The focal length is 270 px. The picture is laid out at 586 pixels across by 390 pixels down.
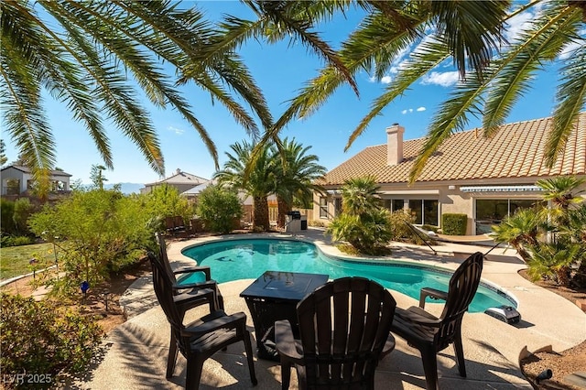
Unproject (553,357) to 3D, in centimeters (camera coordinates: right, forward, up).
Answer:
(381, 393, -237)

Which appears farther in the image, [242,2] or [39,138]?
[39,138]

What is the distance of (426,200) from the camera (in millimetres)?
15664

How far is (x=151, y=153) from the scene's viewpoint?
611 cm

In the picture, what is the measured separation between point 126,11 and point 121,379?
488 centimetres

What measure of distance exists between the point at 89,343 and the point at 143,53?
4.47 m

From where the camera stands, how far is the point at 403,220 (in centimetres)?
1351

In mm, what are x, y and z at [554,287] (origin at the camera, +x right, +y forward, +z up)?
(6723, 6910, -2366)

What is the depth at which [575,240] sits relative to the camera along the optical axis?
22.0ft

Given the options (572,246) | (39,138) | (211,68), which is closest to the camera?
(211,68)

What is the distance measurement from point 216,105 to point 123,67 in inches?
67.7

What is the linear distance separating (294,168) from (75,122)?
1350 cm

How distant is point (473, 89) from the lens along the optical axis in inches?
207

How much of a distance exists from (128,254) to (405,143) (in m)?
20.3

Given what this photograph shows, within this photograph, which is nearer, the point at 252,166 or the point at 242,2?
the point at 242,2

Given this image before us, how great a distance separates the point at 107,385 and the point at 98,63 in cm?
485

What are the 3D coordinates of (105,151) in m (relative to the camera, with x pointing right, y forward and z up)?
(-4.55, 6.52, 1.06)

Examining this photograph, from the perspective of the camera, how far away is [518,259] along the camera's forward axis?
1006 cm

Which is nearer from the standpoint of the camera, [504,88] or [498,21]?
[498,21]

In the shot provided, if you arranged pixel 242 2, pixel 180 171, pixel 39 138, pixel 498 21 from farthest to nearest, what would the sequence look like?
pixel 180 171 > pixel 39 138 > pixel 242 2 > pixel 498 21

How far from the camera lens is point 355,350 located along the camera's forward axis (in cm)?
236

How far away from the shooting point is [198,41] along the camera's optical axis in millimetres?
3854

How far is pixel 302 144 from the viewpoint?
18812 mm
